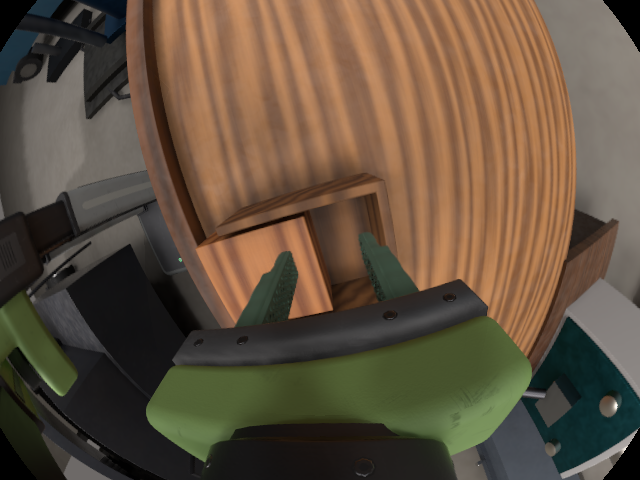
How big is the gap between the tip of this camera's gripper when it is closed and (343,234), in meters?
0.20

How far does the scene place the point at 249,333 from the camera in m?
0.07

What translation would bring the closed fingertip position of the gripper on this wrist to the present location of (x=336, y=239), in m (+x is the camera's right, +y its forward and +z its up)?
(0.022, 0.200, 0.014)

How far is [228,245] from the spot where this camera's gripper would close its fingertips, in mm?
173

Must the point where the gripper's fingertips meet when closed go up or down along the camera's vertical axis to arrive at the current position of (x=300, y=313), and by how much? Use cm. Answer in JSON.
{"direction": "down", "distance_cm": 10.3}

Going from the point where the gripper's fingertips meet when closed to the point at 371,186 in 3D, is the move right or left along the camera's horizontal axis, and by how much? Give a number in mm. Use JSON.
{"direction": "right", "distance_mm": 54}

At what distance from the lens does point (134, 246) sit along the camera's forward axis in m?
1.32

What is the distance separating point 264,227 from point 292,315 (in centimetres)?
14.9

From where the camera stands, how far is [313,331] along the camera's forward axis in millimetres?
67

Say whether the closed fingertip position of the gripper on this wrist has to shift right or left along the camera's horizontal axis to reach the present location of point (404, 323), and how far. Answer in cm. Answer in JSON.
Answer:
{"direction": "right", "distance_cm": 1.9}

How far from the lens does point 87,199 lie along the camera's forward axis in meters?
0.35

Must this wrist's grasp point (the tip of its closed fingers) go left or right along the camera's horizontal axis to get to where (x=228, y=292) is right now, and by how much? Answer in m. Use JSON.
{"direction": "left", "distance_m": 0.150}

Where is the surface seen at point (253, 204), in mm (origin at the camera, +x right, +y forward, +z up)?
(-111, 360, 59)

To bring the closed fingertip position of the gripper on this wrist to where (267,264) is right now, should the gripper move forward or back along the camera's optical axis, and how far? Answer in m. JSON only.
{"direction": "forward", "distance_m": 0.120}

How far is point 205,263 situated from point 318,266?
170 millimetres

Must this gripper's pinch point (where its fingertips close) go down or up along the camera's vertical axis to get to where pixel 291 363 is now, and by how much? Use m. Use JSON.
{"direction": "down", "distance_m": 0.022}

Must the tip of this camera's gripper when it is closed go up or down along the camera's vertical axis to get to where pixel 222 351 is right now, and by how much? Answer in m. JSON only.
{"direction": "down", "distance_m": 0.025}

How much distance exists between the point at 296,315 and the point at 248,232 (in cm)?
15.1

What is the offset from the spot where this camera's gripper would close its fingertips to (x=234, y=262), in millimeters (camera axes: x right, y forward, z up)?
(-129, 119, -20)

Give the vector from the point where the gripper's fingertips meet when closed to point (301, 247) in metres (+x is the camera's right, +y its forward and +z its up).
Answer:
(-0.031, 0.111, 0.003)
